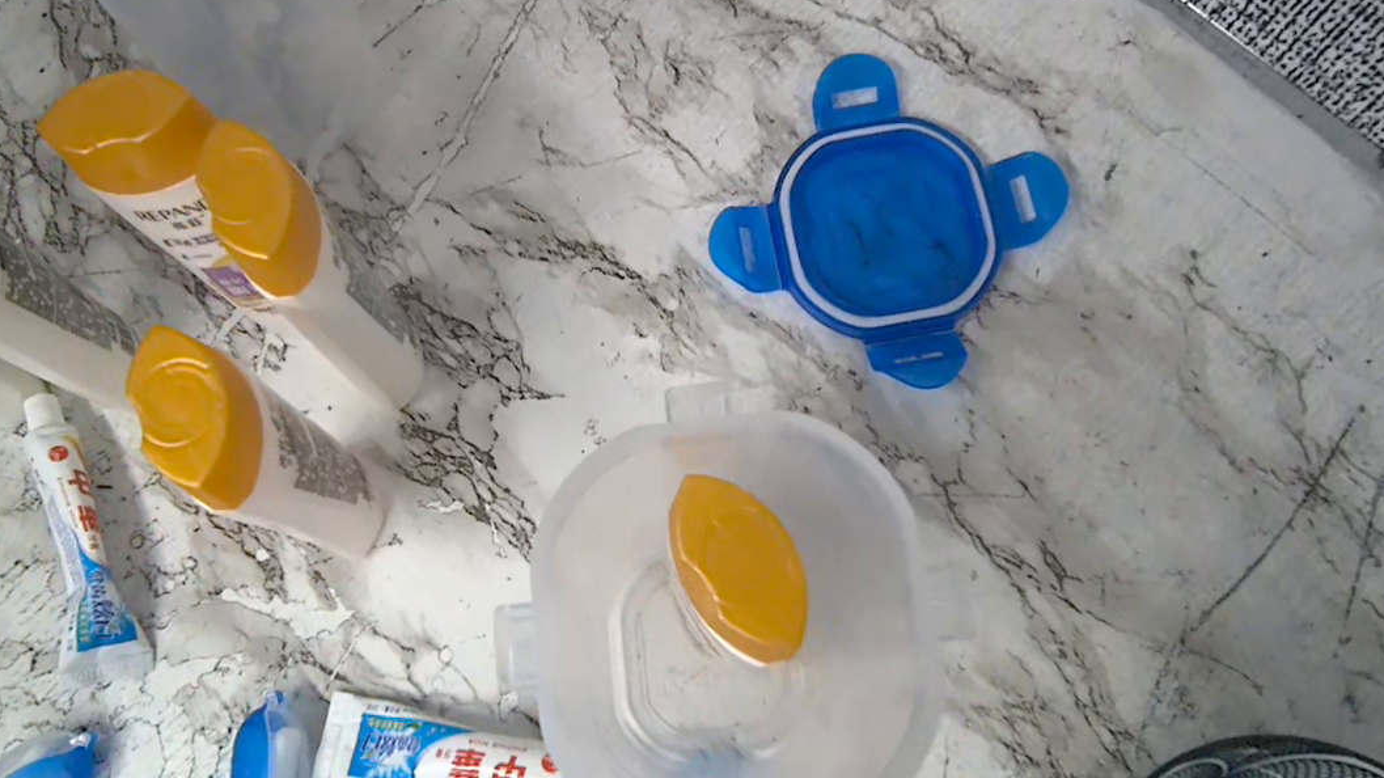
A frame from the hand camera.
[request] Would you say the orange cap at (128, 129) is wider than 2cm?
[reply] Yes
[request] Please report the distance between the lens and the bottle at (233, 444). No need to be exact.
[reply] Around 21cm
[request] Tell me the distance between the camera and the orange cap at (128, 129). No need to be exact.
[reply] Around 23cm
